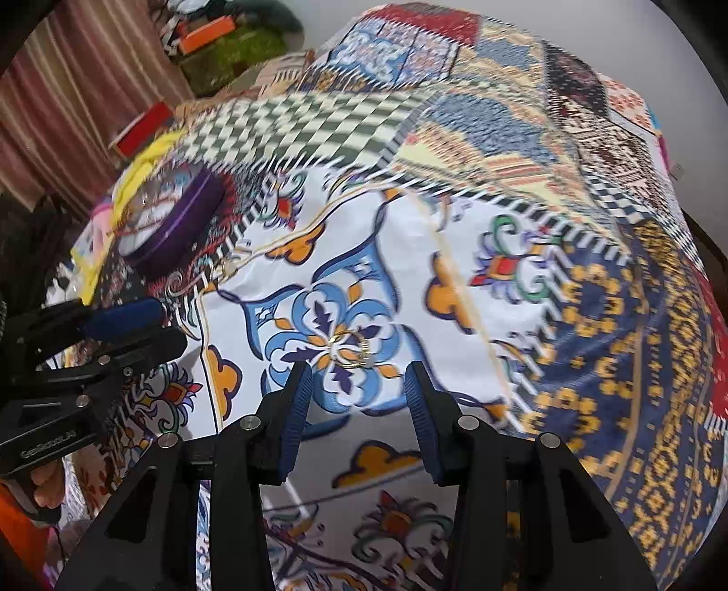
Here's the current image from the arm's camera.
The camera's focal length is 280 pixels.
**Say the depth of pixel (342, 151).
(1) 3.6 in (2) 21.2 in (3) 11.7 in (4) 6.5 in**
(4)

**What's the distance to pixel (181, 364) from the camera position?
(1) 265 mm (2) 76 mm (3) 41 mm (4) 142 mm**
(4)

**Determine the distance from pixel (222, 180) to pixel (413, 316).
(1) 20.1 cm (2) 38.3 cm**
(1)

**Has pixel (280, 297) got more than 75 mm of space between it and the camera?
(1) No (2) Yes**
(2)

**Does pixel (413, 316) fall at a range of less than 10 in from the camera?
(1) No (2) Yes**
(2)

